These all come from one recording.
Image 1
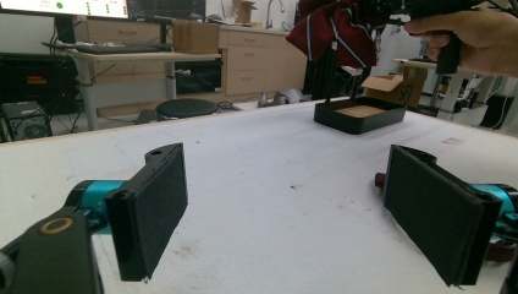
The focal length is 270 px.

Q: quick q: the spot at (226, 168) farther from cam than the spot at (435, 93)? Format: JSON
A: {"value": false}
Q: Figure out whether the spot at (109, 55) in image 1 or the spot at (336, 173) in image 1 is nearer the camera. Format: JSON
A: {"value": "spot at (336, 173) in image 1"}
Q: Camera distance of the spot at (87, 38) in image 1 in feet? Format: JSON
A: {"value_ft": 6.6}
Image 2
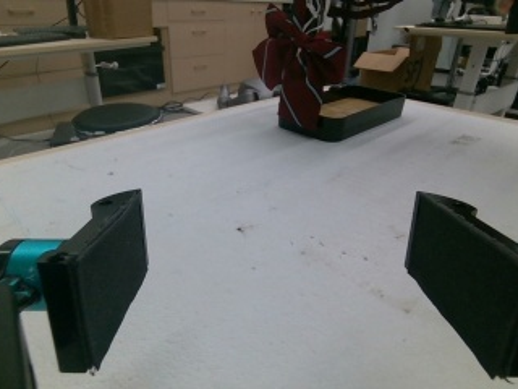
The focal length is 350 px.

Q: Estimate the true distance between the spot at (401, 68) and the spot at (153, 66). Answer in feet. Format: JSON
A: {"value_ft": 5.8}
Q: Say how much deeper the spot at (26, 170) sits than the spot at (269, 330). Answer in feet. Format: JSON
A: {"value_ft": 0.5}
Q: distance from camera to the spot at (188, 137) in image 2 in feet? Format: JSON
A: {"value_ft": 1.4}
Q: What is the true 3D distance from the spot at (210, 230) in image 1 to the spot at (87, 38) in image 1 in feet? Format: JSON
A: {"value_ft": 7.9}
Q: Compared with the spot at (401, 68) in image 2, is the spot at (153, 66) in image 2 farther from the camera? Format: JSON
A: {"value": true}
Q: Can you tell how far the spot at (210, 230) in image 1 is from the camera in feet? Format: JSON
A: {"value_ft": 0.7}
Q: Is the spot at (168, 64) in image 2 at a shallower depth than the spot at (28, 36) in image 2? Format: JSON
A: {"value": false}
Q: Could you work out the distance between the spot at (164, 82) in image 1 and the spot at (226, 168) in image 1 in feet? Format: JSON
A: {"value_ft": 6.1}
